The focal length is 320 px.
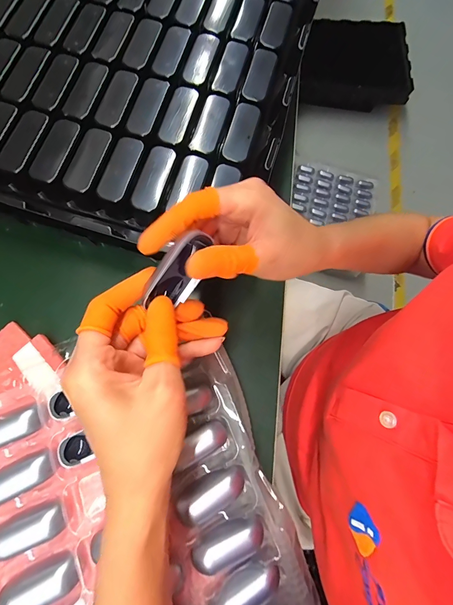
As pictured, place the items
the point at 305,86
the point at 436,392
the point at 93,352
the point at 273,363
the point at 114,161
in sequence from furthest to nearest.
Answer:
1. the point at 305,86
2. the point at 273,363
3. the point at 114,161
4. the point at 436,392
5. the point at 93,352

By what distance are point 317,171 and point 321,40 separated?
53.7cm

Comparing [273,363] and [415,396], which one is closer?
[415,396]

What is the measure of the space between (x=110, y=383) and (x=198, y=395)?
0.13m

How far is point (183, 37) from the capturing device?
0.29 m

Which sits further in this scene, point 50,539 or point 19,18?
point 19,18

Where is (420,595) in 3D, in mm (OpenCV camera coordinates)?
(97, 145, 180)

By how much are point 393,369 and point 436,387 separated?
0.03 m

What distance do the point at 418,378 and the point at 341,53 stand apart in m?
1.35

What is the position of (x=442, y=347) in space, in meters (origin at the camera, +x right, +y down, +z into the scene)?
(0.165, 0.031, 0.253)

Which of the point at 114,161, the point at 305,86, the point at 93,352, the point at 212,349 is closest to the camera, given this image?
the point at 93,352

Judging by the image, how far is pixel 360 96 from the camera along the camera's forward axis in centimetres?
117.9

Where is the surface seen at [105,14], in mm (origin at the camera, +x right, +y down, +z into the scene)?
(-127, -302, 293)

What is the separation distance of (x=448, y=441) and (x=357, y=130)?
4.817 ft

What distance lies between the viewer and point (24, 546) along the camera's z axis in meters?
0.25

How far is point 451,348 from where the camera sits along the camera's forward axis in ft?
0.81

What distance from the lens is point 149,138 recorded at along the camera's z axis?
0.901 feet

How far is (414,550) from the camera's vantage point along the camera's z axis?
0.635 feet

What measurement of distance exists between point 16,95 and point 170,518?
39.8 cm

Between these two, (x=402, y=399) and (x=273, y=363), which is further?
(x=273, y=363)

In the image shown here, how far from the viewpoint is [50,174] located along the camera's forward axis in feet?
0.86

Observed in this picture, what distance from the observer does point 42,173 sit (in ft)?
0.85

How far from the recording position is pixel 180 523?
0.27 meters
